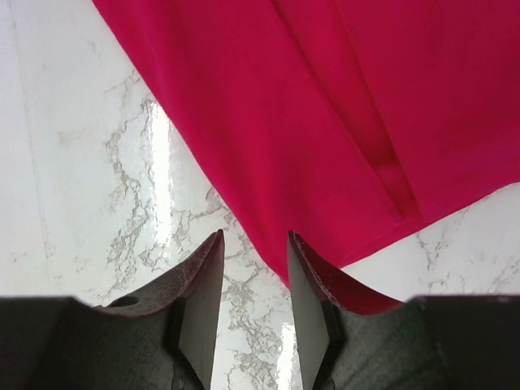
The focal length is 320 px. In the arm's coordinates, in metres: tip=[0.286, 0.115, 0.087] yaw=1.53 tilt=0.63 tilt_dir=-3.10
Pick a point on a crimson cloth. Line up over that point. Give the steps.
Crimson cloth: at (345, 122)
Spot straight below the gripper: (261, 203)
Error right in the image ≈ 0.053 m
Error up in the image ≈ 0.053 m
Image right, in the arm's axes = (cos(yaw), sin(yaw)) = (cos(1.53), sin(1.53)) = (0.041, 0.999)
Image up, in the arm's axes = (-sin(yaw), cos(yaw)) = (-0.999, 0.041)
Move = error right * image right + error up * image up = 0.053 * (0.041, 0.999) + 0.053 * (-0.999, 0.041) = (-0.051, 0.055) m
New position = tip + move = (0.286, 0.115) + (-0.051, 0.055) = (0.235, 0.170) m
Length of the move = sqrt((-0.051)^2 + 0.055^2) = 0.075 m
Lined up before moving (within 0.02 m)? 0.075 >= 0.02, so no
